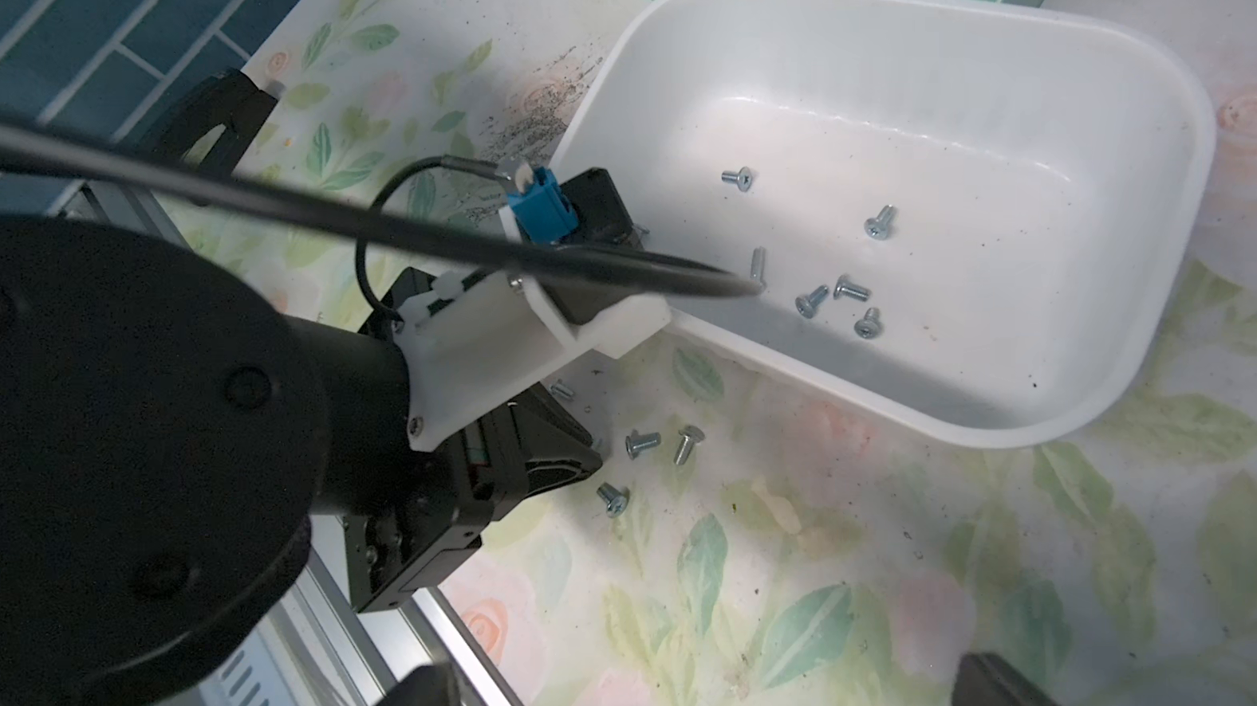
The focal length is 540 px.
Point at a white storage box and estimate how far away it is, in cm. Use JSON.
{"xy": [1026, 126], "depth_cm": 24.6}
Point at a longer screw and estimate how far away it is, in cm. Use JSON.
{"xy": [877, 225], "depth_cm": 26.7}
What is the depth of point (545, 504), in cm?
28.3
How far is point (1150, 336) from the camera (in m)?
0.168
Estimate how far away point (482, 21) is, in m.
0.414
